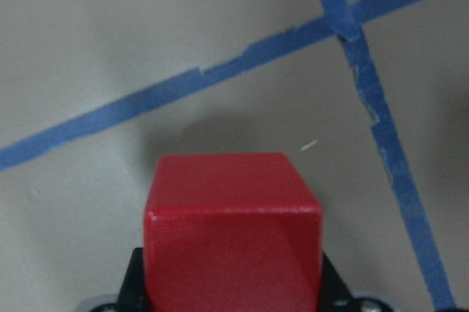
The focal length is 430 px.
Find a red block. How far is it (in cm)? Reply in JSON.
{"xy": [231, 252], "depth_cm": 12.0}
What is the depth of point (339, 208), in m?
0.20
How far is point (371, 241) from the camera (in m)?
0.20
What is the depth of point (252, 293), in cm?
12.2
